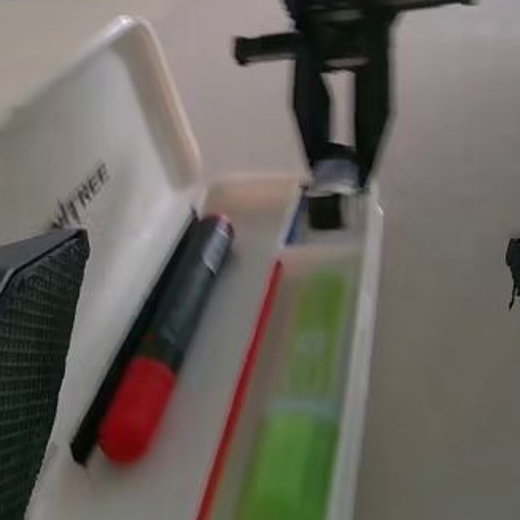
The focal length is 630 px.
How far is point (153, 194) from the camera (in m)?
0.277
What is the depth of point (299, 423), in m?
0.186
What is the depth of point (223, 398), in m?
0.211
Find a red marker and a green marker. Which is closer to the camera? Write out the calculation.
Red marker: pixel (132, 419), depth ≈ 19.4 cm
Green marker: pixel (287, 482), depth ≈ 16.9 cm
Depths: 16.9 < 19.4
Closer to the camera: green marker
